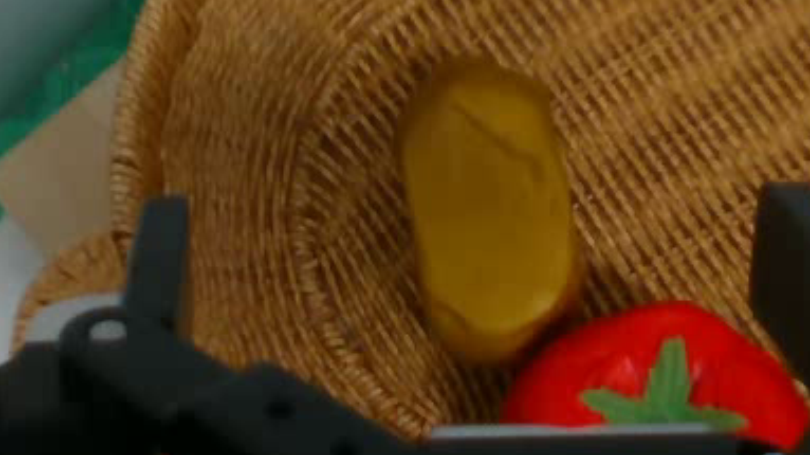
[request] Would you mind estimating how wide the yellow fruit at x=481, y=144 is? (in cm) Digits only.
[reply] 4.4
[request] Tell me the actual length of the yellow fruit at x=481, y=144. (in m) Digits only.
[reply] 0.087
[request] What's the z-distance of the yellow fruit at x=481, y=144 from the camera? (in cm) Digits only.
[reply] 37.3
